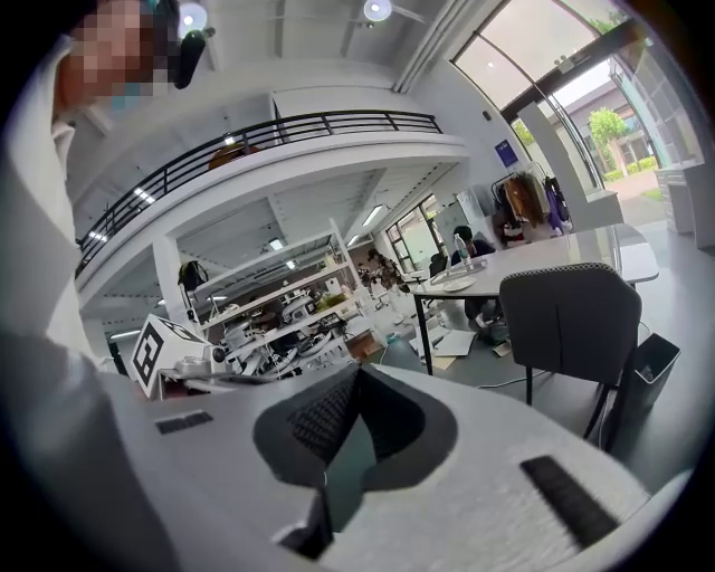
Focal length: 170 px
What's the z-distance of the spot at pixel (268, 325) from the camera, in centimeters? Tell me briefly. The estimated depth of the spot at pixel (268, 325) from the camera is 197.5 cm.
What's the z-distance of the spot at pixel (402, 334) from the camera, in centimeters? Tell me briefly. The estimated depth of the spot at pixel (402, 334) from the camera is 216.1 cm.
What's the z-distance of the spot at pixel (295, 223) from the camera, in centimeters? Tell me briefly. The estimated depth of the spot at pixel (295, 223) from the camera is 366.5 cm.
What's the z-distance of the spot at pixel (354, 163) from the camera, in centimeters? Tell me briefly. The estimated depth of the spot at pixel (354, 163) from the camera is 201.7 cm.
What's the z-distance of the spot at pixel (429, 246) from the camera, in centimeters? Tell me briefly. The estimated depth of the spot at pixel (429, 246) from the camera is 514.1 cm.
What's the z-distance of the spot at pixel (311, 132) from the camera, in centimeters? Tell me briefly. The estimated depth of the spot at pixel (311, 132) from the camera is 211.3 cm.
